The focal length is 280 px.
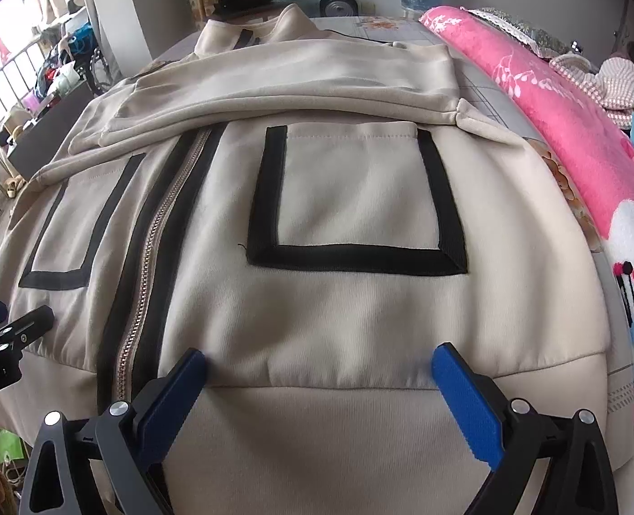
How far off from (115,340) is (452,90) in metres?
0.312

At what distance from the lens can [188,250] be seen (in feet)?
0.465

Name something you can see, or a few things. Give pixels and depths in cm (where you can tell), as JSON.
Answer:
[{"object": "bed", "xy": [493, 83], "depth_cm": 23.9}, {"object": "pink flowered blanket", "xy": [592, 164]}, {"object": "closed zipper", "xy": [153, 255], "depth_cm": 14.1}]

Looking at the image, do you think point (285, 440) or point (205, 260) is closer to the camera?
point (285, 440)

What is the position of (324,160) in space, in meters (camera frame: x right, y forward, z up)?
(0.005, 0.174, 0.063)

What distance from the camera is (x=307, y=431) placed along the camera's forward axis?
0.325 ft

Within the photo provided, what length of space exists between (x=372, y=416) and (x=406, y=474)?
33 millimetres

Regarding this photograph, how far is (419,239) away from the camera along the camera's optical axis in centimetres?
14.1

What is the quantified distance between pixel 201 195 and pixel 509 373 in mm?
197

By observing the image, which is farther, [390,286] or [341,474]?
[390,286]

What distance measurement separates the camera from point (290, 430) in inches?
3.91

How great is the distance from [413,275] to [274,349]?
7.4cm

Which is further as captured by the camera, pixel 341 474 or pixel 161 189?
pixel 161 189

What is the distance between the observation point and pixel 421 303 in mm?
121

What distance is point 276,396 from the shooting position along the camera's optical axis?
0.342ft

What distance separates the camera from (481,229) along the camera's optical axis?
0.138 meters

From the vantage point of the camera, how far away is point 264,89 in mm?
193

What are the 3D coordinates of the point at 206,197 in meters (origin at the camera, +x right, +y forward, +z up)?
(-0.068, 0.161, 0.038)
